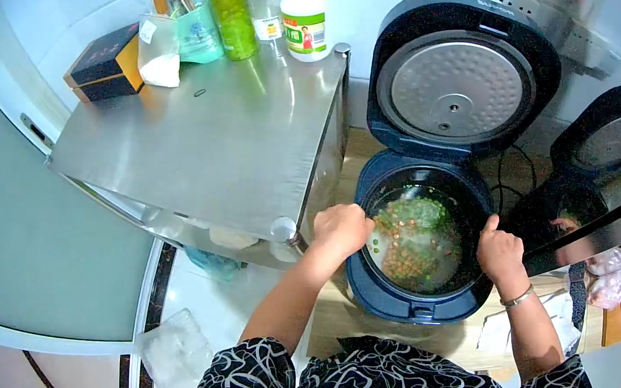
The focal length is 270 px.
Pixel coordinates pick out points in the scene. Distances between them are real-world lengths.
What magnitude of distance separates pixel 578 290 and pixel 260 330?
0.880 m

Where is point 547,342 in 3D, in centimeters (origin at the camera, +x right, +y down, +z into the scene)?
(30.9, 20.8, 21.8)

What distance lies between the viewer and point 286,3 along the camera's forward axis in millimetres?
387

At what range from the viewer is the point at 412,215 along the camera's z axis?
0.516 metres

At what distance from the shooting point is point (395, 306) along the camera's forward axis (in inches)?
14.57

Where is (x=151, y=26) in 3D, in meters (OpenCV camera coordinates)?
(-0.338, -0.329, 0.402)

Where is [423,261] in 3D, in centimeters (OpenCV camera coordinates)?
(21.5, 13.2, 48.2)

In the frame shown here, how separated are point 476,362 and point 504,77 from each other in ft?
1.958

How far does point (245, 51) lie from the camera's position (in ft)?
1.583

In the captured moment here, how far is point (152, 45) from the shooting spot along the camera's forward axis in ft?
1.422

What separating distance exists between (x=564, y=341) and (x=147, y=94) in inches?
48.90

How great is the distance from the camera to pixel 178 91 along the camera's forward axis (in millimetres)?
505

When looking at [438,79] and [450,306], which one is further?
[450,306]

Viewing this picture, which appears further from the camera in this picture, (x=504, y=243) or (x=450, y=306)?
(x=450, y=306)

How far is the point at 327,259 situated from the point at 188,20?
504mm

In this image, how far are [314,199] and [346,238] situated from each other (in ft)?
1.244

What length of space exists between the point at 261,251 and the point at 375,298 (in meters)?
0.615

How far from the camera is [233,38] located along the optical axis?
447 millimetres

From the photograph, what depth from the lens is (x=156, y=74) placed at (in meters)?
0.476

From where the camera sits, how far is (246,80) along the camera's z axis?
20.68 inches
